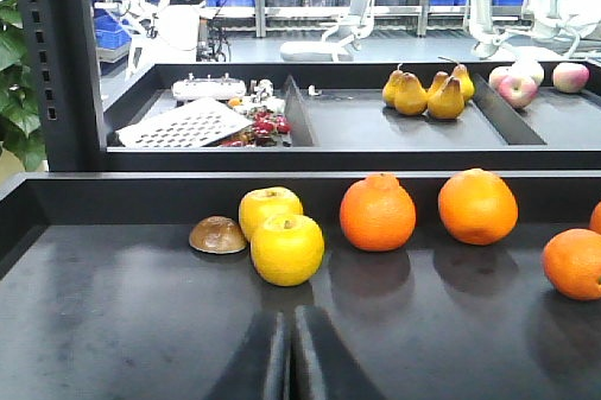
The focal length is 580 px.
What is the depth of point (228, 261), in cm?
69.6
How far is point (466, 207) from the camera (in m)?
0.698
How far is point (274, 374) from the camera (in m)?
0.089
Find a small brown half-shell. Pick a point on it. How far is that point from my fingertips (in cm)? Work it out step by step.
Where the fingertips would meet: pixel (288, 347), depth ~ 12.0 cm
Small brown half-shell: pixel (217, 235), depth ~ 71.6 cm
Forward = object depth - fingertip depth = 71.6 - 12.0 = 59.6 cm
Right of the fingertips ~ -8.6 cm
Down from the fingertips ~ 1.1 cm
Total distance = sqrt(forward**2 + right**2 + down**2) = sqrt(59.6**2 + (-8.6)**2 + 1.1**2) = 60.2 cm
